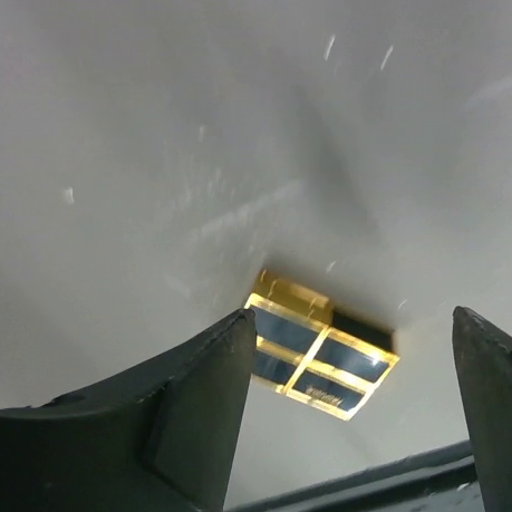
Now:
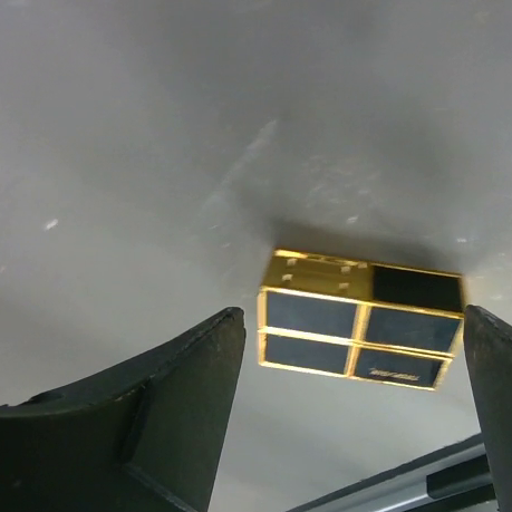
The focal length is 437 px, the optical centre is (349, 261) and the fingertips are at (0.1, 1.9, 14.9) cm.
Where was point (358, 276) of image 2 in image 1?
[322, 308]
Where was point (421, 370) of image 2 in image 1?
[346, 396]
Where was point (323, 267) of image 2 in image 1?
[299, 291]
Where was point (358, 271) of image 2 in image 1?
[322, 305]
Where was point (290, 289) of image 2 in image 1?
[273, 302]
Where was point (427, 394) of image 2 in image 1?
[331, 426]
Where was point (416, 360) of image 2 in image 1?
[345, 387]
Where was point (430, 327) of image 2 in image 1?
[366, 362]
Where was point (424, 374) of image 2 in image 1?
[347, 400]
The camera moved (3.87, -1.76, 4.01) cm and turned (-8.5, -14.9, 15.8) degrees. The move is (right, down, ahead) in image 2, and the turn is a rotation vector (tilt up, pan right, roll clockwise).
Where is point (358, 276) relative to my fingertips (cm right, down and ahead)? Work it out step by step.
In image 1: (322, 308)
Lens distortion: small
Corrected for the turn = (322, 308) rotated by (8.5, 14.9, -15.8) degrees = (441, 234)
Parallax in x = 441 − 358 = 83 px
Pixels from centre = 441 − 349 = 92 px
Depth = (focal length × move right − pixels from centre × move ahead) ÷ parallax = (437 × 3.87 − 92 × 4.01) ÷ 83 = (1691.19 − 368.92) ÷ 83 = 1322.27 ÷ 83 = 15.9 cm
Right of the camera = (x − centre x) × depth ÷ focal length = (358 − 349) × 15.9 ÷ 437 = 0.3 cm
Down from the camera = (y − centre y) × depth ÷ focal length = (276 − 261) × 15.9 ÷ 437 = 0.5 cm
From the fingertips = (right, down, depth) − fingertips = (0.3, 0.5, 15.9) − (0.1, 1.9, 14.9) = (0.2, -1.4, 1.0) cm
Is that point where the fingertips would close? no
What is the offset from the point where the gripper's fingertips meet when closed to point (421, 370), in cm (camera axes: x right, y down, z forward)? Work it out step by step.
In image 1: (346, 396)
Lens distortion: small
Corrected for the turn = (346, 396) rotated by (8.5, 14.9, -15.8) degrees = (488, 312)
Parallax in x = 488 − 421 = 67 px
Pixels from centre = 488 − 349 = 139 px
Depth = (focal length × move right − pixels from centre × move ahead) ÷ parallax = (437 × 3.87 − 139 × 4.01) ÷ 67 = (1691.19 − 557.39) ÷ 67 = 1133.8 ÷ 67 = 16.9 cm
Right of the camera = (x − centre x) × depth ÷ focal length = (421 − 349) × 16.9 ÷ 437 = 2.8 cm
Down from the camera = (y − centre y) × depth ÷ focal length = (370 − 261) × 16.9 ÷ 437 = 4.2 cm
From the fingertips = (right, down, depth) − fingertips = (2.8, 4.2, 16.9) − (0.1, 1.9, 14.9) = (2.7, 2.3, 2.0) cm
Is that point where the fingertips would close? no
